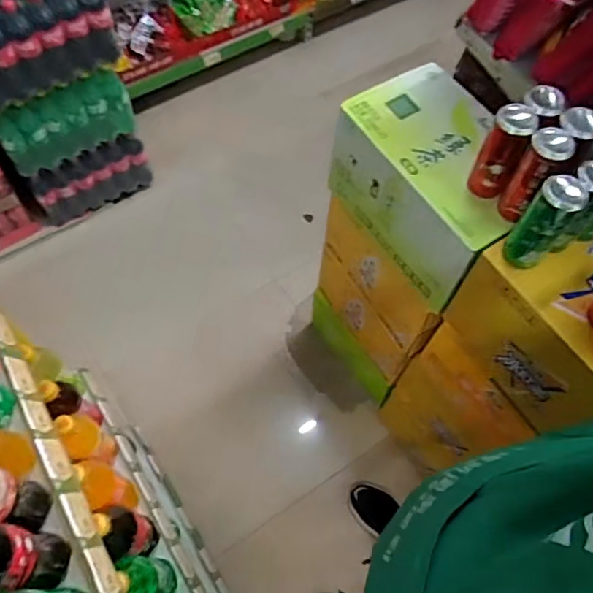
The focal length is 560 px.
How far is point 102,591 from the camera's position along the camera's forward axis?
62.5 centimetres

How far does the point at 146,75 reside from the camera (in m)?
2.177

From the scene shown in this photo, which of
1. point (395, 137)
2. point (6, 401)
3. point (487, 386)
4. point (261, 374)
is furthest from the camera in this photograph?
point (261, 374)

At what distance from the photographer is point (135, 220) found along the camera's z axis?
207.4cm

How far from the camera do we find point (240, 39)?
2228 millimetres

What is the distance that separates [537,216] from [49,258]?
1.666m

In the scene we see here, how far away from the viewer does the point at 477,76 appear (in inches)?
40.60

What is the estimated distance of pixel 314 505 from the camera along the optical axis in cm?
152.6

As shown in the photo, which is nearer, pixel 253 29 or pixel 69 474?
pixel 69 474

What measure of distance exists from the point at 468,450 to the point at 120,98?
4.918ft

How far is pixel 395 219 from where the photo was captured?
968mm

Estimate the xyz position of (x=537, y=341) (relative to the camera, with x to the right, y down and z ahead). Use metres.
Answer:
(0.350, 0.065, 0.809)

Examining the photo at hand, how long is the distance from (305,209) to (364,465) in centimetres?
102.5

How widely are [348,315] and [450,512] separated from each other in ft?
3.260

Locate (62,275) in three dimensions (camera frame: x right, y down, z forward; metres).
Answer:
(-0.804, -0.071, 1.907)

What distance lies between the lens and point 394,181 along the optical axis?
911 millimetres

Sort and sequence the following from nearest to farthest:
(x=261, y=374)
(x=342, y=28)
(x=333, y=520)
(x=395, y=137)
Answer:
(x=395, y=137) → (x=333, y=520) → (x=261, y=374) → (x=342, y=28)

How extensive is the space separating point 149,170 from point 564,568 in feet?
6.459

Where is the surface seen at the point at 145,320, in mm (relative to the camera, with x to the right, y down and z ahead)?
(-537, 87, 1976)

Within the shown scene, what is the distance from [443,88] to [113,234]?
140.0 cm

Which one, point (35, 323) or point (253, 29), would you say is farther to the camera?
point (253, 29)

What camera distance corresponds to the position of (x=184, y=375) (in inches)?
75.09

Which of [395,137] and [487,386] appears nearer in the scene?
[395,137]
